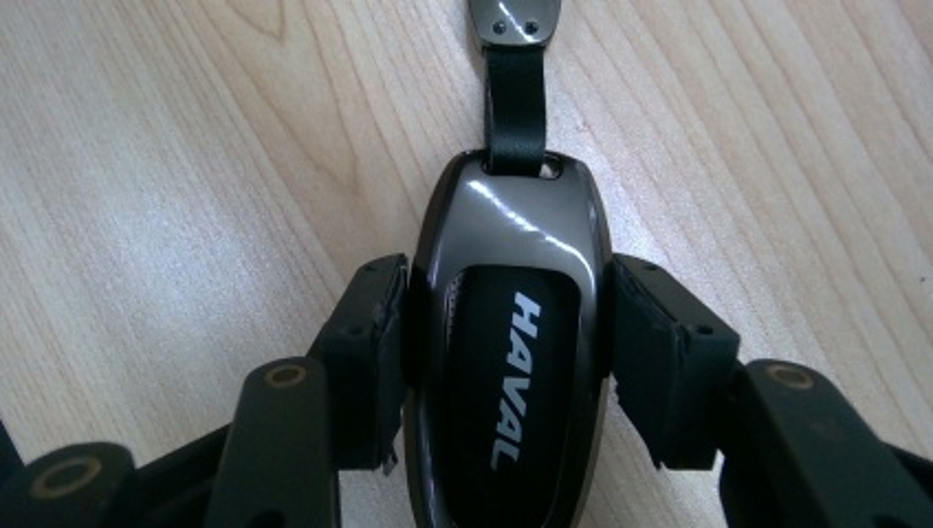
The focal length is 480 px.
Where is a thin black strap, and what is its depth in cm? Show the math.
Position in the image: (516, 117)
Endpoints: (486, 111), (545, 110)
Span in the image = √((545 − 486)² + (111 − 110)²) = 59 px
Actual span ≈ 1.0 cm
Distance from the camera = focal length × actual span / span in the image = 480 × 1.0 / 59 = 8.1 cm
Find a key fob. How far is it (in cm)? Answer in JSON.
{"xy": [513, 256], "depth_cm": 7.8}
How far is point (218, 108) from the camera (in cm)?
11.1
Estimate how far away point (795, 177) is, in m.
0.11
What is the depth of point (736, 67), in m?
0.11
